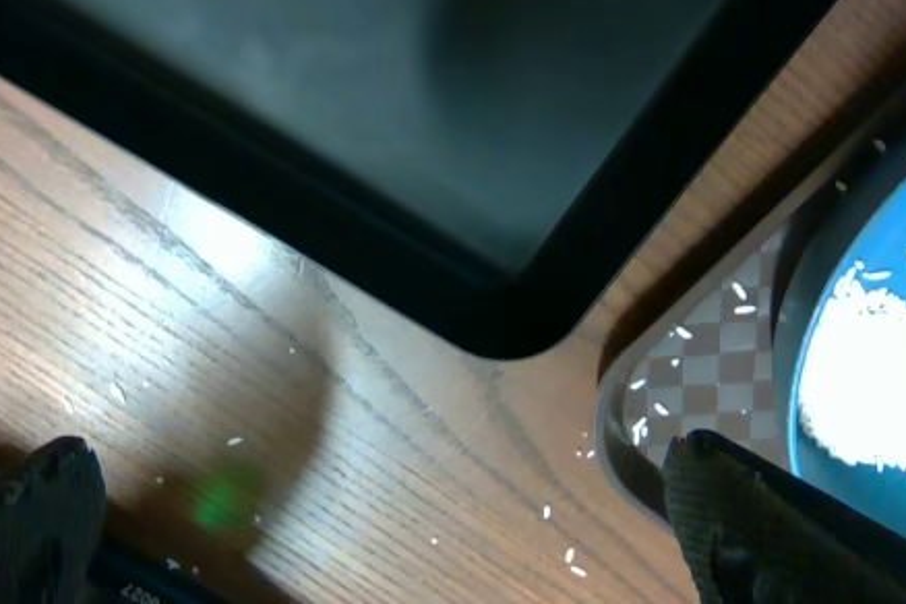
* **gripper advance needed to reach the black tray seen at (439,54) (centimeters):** 14.8
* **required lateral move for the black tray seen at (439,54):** right
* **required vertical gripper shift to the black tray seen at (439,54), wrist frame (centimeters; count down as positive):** -2.9
